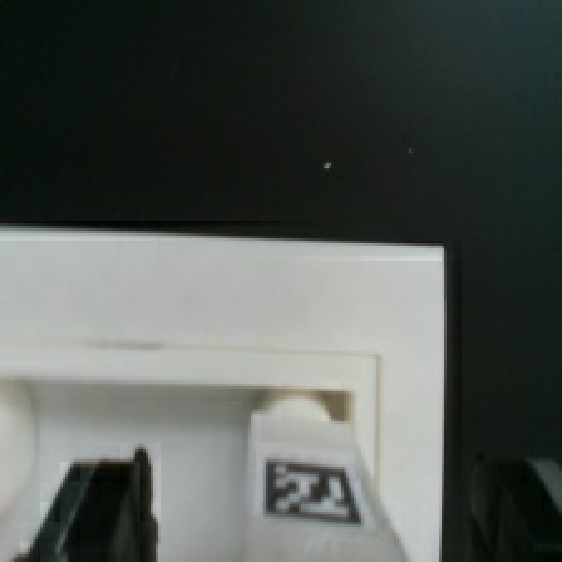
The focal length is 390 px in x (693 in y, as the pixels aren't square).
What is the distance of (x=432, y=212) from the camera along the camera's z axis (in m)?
0.156

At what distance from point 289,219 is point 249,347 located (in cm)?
4.0

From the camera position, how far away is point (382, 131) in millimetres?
155

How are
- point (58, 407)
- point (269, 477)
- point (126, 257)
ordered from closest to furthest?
1. point (269, 477)
2. point (126, 257)
3. point (58, 407)

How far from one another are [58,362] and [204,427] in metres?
0.052

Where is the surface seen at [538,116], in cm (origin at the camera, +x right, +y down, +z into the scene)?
(9.9, -3.5, 15.6)

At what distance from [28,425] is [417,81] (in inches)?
6.50

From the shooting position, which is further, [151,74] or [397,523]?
[151,74]

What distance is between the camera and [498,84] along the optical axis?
15.5cm

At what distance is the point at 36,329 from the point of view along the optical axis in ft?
0.414

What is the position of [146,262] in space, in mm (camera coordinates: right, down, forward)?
(-44, -3, 126)

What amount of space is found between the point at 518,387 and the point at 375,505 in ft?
0.325

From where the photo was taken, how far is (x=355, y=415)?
5.06 inches

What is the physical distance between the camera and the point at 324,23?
0.505 feet

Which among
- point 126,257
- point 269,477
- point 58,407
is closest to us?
point 269,477

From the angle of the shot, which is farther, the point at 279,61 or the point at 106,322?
the point at 279,61

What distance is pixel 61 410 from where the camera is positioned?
15.2 cm

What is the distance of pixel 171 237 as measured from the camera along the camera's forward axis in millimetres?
126

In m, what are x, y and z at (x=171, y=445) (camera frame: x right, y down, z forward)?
(-0.044, 0.037, 0.153)

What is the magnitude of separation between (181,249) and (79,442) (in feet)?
0.221

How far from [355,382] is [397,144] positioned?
0.059m

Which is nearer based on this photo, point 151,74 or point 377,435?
point 377,435

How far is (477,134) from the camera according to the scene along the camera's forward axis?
0.156 m
